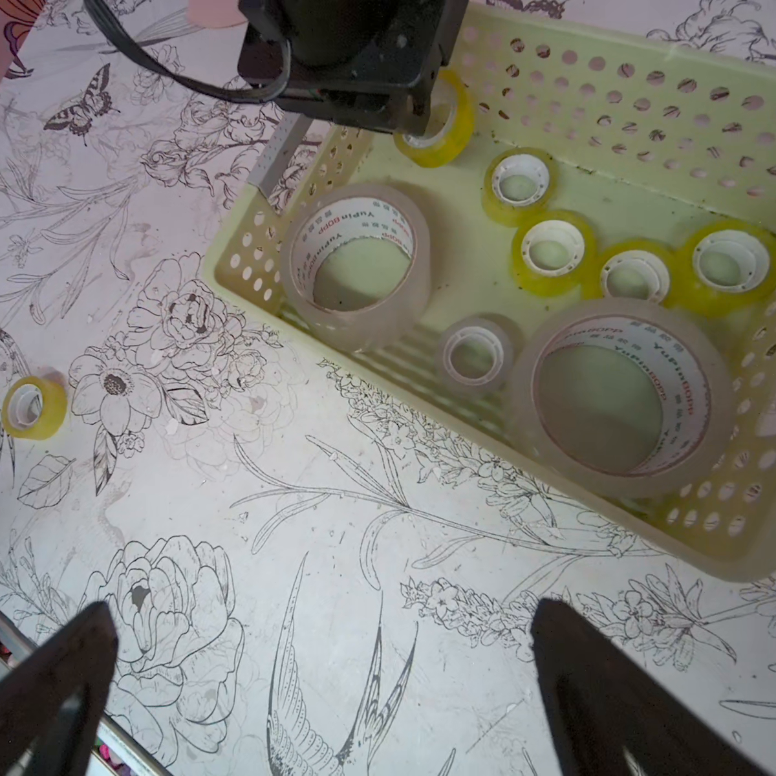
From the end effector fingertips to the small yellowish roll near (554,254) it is 27.4 centimetres.
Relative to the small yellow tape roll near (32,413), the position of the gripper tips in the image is lower.
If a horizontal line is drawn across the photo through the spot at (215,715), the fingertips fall above it.
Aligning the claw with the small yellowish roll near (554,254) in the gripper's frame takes 14.8 centimetres to the right and 3.0 centimetres up.
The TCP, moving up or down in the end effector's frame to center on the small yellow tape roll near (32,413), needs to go 10.1 centimetres down.
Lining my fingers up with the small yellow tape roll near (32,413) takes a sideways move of 25.2 centimetres to the left.
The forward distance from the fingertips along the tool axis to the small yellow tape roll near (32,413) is 25.7 centimetres.
